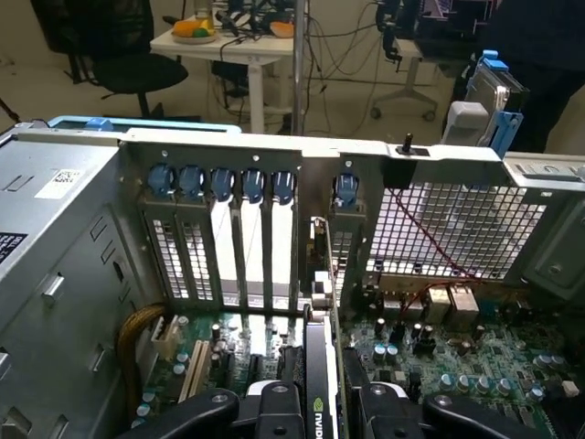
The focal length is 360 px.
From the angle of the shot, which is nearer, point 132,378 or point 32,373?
point 32,373

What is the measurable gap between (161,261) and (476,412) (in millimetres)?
226

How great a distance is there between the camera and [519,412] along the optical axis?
240 millimetres

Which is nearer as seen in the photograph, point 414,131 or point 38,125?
point 38,125

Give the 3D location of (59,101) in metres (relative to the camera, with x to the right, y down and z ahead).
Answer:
(-1.789, -0.940, 2.742)

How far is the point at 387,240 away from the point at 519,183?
0.306 ft

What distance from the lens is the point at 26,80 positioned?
311.2 centimetres

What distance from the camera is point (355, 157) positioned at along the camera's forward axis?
0.728 feet

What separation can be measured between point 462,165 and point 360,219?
0.226 feet

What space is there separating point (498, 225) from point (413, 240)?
0.059 metres

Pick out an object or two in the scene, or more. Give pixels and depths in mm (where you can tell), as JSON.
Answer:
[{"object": "gpu", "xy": [321, 367]}, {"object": "slotted expansion covers", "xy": [195, 259], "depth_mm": 265}]

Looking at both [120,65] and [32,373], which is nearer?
[32,373]

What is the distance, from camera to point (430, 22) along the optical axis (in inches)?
59.76

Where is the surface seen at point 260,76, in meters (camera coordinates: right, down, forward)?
(-0.135, -0.629, 1.529)

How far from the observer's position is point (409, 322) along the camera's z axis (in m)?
0.298

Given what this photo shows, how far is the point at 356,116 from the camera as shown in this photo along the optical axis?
2756 mm

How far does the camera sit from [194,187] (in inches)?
9.09

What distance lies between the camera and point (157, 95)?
2.966 m
